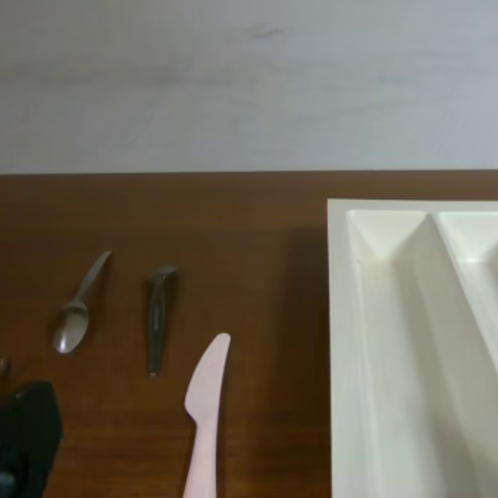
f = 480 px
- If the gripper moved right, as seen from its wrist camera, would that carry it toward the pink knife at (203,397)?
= no
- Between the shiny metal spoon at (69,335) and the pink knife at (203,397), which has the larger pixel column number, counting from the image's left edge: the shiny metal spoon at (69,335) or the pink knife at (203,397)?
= the pink knife
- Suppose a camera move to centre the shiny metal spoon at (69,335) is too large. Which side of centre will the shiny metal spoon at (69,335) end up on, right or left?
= right
